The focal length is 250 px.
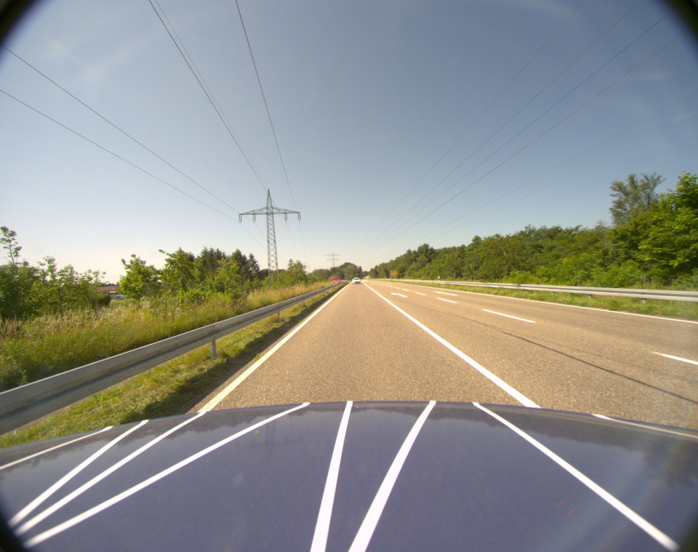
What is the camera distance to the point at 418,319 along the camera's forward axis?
362 inches

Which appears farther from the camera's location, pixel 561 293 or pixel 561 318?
pixel 561 293

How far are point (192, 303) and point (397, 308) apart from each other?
9.92 m

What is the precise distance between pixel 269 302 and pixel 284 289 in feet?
22.3

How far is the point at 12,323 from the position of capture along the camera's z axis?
10627mm

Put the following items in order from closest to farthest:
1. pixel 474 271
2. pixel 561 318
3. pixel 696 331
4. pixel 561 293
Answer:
1. pixel 696 331
2. pixel 561 318
3. pixel 561 293
4. pixel 474 271

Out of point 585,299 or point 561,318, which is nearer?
point 561,318

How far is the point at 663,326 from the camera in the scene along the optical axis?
6839 millimetres

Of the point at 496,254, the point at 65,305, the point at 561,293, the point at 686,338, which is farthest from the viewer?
the point at 496,254

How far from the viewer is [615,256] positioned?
1769 cm

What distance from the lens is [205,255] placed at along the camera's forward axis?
250 ft

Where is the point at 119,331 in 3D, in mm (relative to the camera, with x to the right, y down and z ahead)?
(-6887, 1575, 7304)

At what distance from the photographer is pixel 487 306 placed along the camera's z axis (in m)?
12.1

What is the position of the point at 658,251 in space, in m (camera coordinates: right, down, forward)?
(14.75, -1.32, 11.74)

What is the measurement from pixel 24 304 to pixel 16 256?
7.77ft

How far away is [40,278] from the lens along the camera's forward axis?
1324 centimetres

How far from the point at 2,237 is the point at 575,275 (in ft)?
101

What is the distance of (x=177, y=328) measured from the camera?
27.7ft

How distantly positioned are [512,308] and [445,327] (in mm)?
5652

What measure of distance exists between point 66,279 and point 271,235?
161 ft

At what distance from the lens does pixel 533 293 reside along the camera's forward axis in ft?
47.9

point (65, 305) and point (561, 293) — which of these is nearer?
point (561, 293)

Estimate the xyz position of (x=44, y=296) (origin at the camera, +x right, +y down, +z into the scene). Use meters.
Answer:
(-16.17, 0.96, 12.97)
